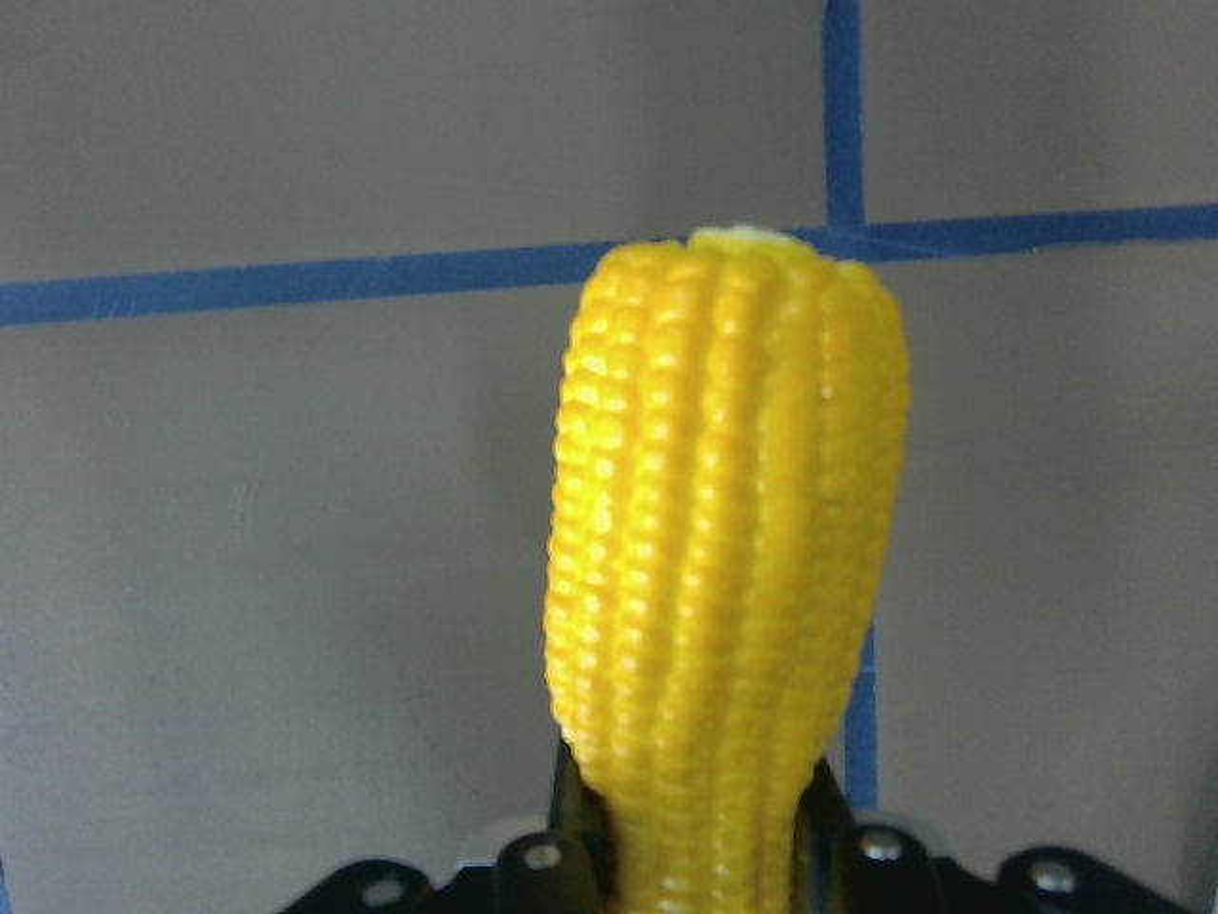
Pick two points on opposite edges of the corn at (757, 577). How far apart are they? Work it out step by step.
Actual size ≈ 4.8 cm
Edge pixels: (551, 558), (876, 589)
Size in pixels = √((876 − 551)² + (589 − 558)²) = 326 px
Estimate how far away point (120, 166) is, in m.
0.206
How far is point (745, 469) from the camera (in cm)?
11.7
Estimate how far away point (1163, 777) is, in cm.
26.5
